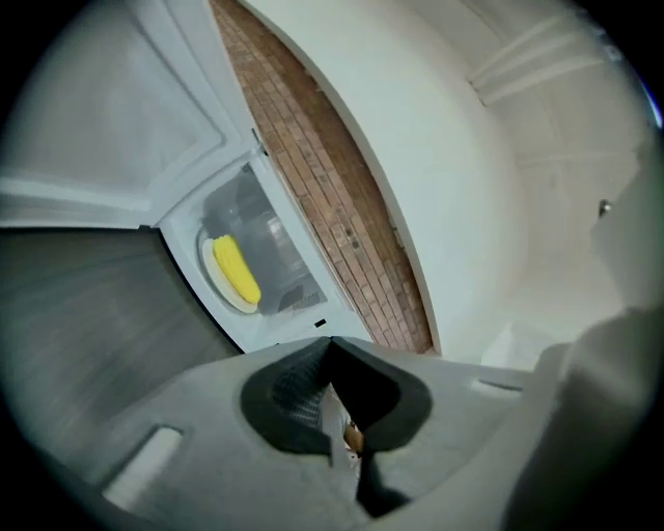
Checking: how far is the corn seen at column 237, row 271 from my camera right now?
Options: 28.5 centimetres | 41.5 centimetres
28.5 centimetres
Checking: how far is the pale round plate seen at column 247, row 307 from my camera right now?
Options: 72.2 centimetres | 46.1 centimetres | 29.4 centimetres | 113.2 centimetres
29.4 centimetres
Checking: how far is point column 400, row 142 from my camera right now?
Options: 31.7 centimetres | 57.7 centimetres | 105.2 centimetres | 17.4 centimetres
57.7 centimetres
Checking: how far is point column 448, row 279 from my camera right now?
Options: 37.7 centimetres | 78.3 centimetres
78.3 centimetres
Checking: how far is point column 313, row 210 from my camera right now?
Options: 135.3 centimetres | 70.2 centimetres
70.2 centimetres
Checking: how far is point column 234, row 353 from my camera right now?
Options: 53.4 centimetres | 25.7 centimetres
25.7 centimetres
